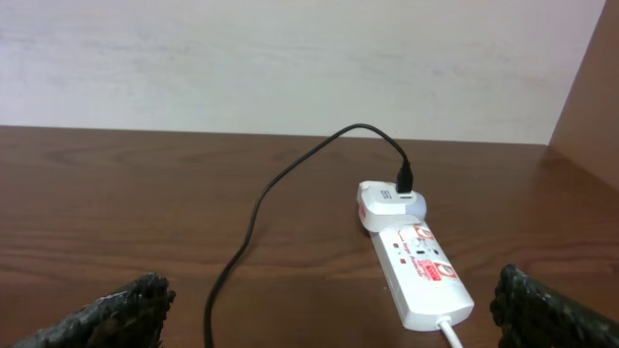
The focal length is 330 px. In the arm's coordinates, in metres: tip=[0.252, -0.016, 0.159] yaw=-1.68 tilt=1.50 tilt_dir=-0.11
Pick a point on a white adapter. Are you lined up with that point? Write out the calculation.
White adapter: pixel (433, 300)
Spot straight below the gripper: below the picture
Error right in the picture ≈ 0.099 m
Error up in the picture ≈ 0.130 m
Picture right, in the arm's axes = (cos(yaw), sin(yaw)) = (cos(-1.68), sin(-1.68)) = (-0.109, -0.994)
Picture up, in the arm's axes = (-sin(yaw), cos(yaw)) = (0.994, -0.109)
Move = error right × picture right + error up × picture up = 0.099 × (-0.109, -0.994) + 0.130 × (0.994, -0.109) = (0.118, -0.113) m
New position = tip + move = (0.252, -0.016) + (0.118, -0.113) = (0.370, -0.129) m
Length of the move = √(0.118² + (-0.113)²) = 0.163 m
Lined up (within 0.02 m)? 0.163 ≥ 0.02, so no
